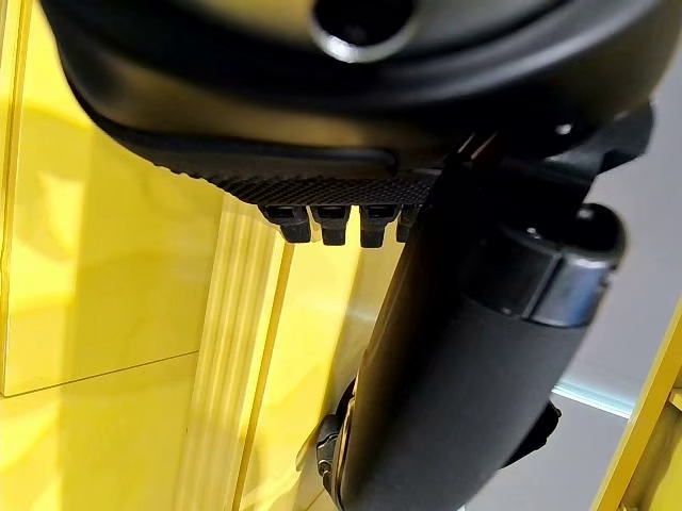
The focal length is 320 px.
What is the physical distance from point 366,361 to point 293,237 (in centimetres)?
9.9

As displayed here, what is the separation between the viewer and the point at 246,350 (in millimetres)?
229

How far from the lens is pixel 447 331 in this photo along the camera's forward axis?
0.065 meters

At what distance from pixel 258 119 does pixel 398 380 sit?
0.206 ft

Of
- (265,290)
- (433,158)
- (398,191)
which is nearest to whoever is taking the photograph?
(433,158)

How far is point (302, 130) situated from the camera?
0.055m

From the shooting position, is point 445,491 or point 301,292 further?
point 301,292

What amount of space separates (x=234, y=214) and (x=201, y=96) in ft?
0.625

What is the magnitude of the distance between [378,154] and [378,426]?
6.9cm

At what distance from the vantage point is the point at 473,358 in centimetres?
6.5

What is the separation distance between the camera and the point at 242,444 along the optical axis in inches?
9.54

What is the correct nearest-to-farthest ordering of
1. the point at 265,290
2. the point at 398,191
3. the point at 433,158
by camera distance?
1. the point at 433,158
2. the point at 398,191
3. the point at 265,290

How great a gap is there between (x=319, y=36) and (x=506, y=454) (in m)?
0.093

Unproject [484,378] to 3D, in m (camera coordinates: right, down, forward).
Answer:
(0.026, 0.023, 0.067)

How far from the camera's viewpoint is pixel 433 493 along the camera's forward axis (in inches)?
3.46

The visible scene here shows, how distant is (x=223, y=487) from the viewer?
0.252 meters

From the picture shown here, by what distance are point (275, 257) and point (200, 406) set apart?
0.147 m

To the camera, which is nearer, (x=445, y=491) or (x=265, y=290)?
(x=445, y=491)

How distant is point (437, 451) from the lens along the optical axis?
3.13 inches

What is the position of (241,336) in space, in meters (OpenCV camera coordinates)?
(-0.082, 0.049, 0.232)

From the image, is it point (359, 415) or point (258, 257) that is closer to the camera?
point (359, 415)

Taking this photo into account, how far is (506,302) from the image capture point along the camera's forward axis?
0.056 meters

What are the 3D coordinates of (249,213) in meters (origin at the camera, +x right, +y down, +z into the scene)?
(-0.074, -0.038, 0.223)
